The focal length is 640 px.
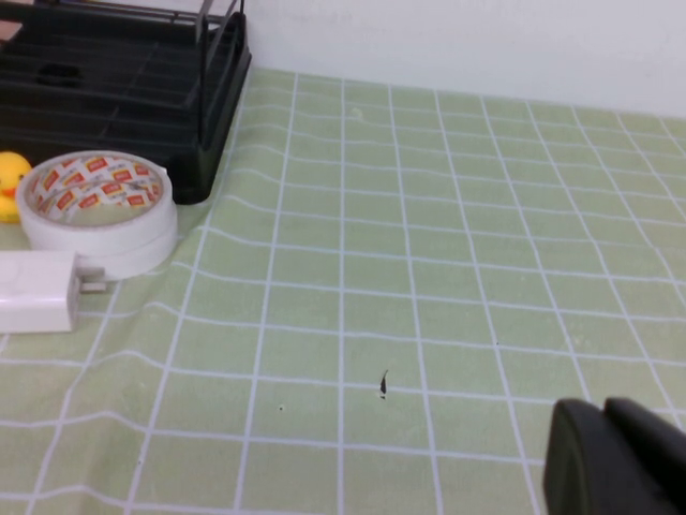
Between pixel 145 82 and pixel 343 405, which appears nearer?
pixel 343 405

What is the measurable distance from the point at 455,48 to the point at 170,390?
432 mm

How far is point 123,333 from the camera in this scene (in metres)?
0.338

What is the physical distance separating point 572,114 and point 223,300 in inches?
16.23

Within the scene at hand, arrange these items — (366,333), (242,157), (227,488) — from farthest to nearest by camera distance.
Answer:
(242,157) → (366,333) → (227,488)

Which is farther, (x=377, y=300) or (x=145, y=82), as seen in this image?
(x=145, y=82)

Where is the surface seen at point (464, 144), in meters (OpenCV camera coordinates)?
(0.109, -0.103, 0.542)

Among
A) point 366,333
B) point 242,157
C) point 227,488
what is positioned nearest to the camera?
point 227,488

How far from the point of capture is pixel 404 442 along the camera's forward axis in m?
0.316

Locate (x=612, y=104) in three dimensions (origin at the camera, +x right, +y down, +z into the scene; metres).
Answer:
(0.271, -0.158, 0.634)

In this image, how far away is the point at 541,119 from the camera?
59.5 cm

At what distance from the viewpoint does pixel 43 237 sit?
0.358 metres

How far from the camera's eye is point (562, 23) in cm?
58.6

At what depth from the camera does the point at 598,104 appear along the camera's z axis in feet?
2.080

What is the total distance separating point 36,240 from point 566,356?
307 mm

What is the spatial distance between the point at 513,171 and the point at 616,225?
0.290ft

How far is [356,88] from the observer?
59.0cm

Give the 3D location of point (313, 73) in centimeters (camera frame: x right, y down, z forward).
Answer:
(-2.0, -18.3, 61.2)

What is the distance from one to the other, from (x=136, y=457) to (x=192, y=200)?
19.4 cm

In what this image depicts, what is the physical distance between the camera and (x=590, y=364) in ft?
1.223

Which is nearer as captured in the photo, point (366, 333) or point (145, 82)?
point (366, 333)

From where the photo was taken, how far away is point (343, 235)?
0.429 m

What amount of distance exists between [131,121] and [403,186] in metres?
0.199
